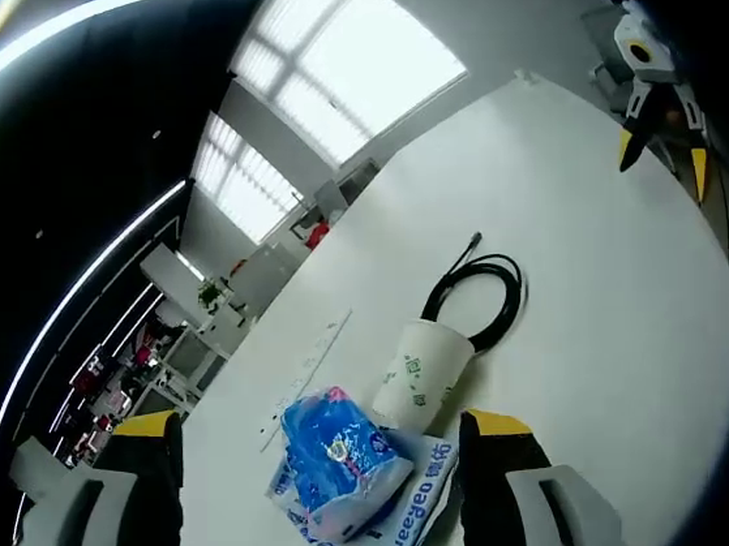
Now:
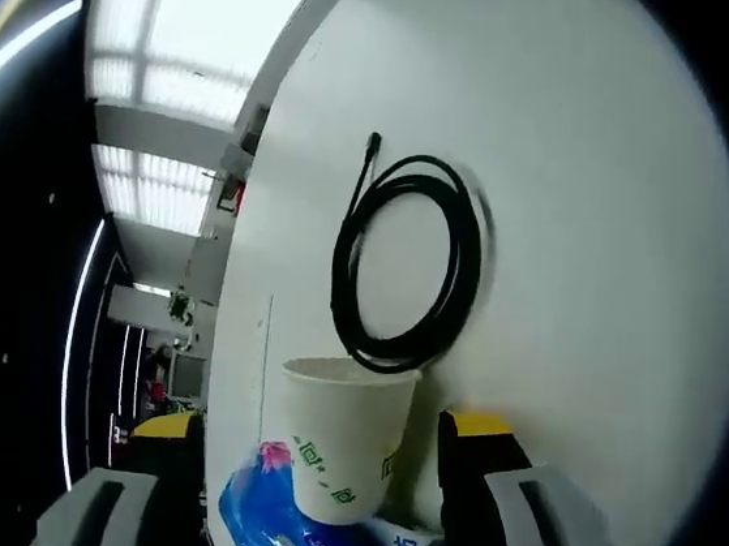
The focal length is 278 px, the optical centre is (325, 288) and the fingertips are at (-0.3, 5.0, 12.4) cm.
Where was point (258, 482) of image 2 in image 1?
[322, 409]
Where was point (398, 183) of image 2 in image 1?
[486, 266]
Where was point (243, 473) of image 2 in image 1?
[311, 400]
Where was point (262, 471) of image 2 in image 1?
[328, 402]
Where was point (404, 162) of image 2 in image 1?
[494, 256]
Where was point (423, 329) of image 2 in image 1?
[479, 336]
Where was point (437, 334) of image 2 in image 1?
[485, 340]
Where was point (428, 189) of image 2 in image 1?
[502, 274]
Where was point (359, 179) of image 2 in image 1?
[462, 255]
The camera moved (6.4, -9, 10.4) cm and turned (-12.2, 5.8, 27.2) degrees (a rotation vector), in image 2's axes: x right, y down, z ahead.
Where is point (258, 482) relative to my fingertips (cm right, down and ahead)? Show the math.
Match in image 1: (322, 409)
Lens distortion: too large to triangulate
Depth by eye ≈ 16.7 cm
Right of the camera ≈ -5.1 cm
Down from the camera ≈ 14.7 cm
Offset = (right, down, depth) − fingertips = (-5.1, 14.7, 16.7) − (-0.3, 5.0, 12.4) = (-4.8, 9.7, 4.3) cm
Is that point where the fingertips would close? no
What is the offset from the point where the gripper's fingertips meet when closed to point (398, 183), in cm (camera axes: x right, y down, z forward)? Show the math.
Match in image 1: (486, 266)
Lens distortion: too large to triangulate
Depth by eye ≈ 18.1 cm
Right of the camera ≈ 5.1 cm
Down from the camera ≈ -7.4 cm
Offset = (right, down, depth) − fingertips = (5.1, -7.4, 18.1) − (-0.3, 5.0, 12.4) = (5.4, -12.4, 5.7) cm
Is that point where the fingertips would close? no
